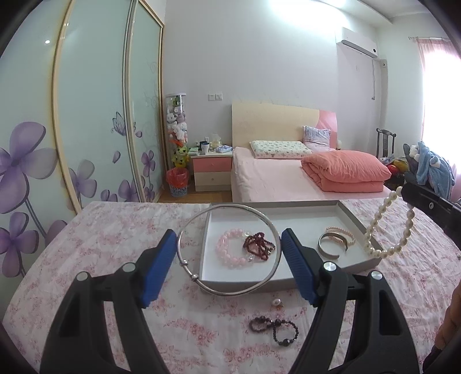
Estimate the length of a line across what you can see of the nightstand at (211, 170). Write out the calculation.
True size ≈ 46.5 cm
Edges: (211, 151), (212, 190)
Size in the image = √((212 - 211)² + (190 - 151)²) = 39 px
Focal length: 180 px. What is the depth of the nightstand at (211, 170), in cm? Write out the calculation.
Depth = focal length · true size / size in the image = 180 · 46.5 / 39 = 214.6 cm
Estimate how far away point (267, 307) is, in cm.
19.8
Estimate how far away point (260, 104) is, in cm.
198.3
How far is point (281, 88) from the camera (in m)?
1.944
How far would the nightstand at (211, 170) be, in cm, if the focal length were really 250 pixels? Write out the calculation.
Depth = focal length · true size / size in the image = 250 · 46.5 / 39 = 298.1 cm
